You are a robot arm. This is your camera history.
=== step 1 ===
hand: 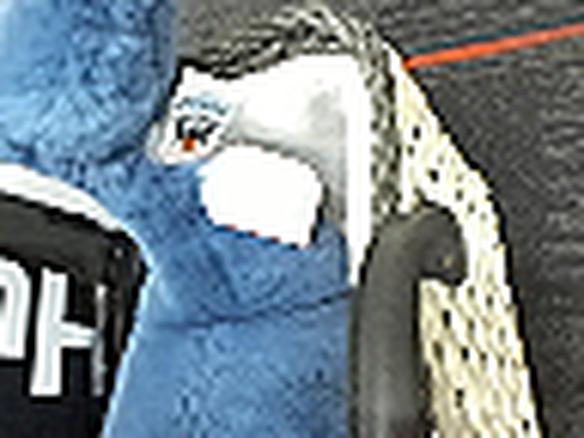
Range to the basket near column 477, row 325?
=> 8.5 inches
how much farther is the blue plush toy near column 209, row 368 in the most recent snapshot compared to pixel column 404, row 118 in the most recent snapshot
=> 2.1 inches
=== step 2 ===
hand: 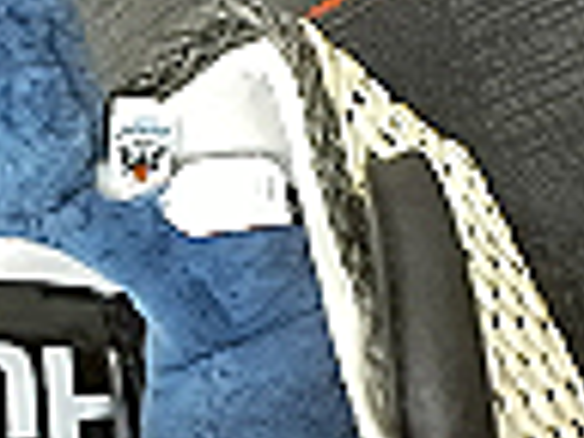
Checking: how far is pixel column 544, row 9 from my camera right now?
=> 12.4 inches
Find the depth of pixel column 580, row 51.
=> 11.8 inches
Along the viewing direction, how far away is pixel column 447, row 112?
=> 13.7 inches
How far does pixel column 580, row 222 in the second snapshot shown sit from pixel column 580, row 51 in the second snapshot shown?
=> 4.0 inches
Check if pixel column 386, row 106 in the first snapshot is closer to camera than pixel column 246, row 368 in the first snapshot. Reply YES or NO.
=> YES
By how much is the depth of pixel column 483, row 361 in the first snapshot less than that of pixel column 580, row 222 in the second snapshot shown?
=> 3.1 inches
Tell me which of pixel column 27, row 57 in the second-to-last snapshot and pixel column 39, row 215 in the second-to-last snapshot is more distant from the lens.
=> pixel column 39, row 215 in the second-to-last snapshot
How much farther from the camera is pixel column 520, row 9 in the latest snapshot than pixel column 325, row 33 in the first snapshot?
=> 5.6 inches
